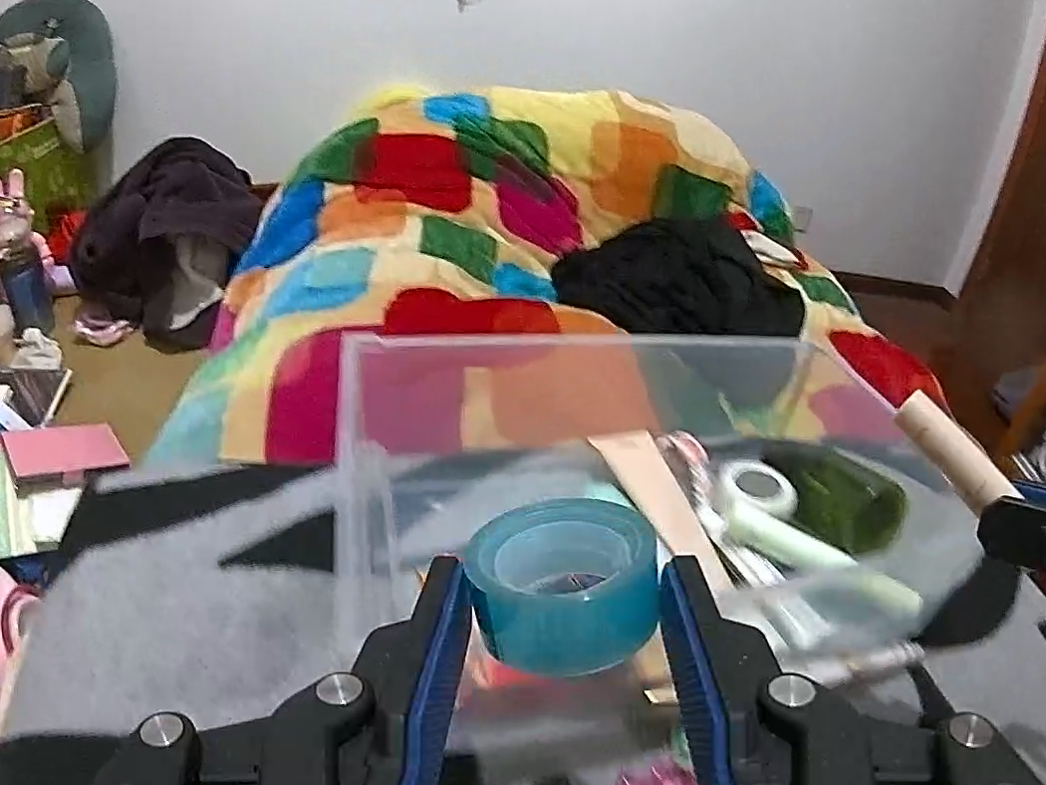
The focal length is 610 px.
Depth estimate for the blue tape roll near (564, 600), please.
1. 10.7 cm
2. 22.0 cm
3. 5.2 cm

1

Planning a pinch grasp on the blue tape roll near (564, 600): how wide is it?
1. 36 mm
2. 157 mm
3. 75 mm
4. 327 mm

1

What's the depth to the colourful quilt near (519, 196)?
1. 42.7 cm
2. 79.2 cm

2

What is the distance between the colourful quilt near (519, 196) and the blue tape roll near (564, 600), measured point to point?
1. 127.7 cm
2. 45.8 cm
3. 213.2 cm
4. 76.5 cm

4

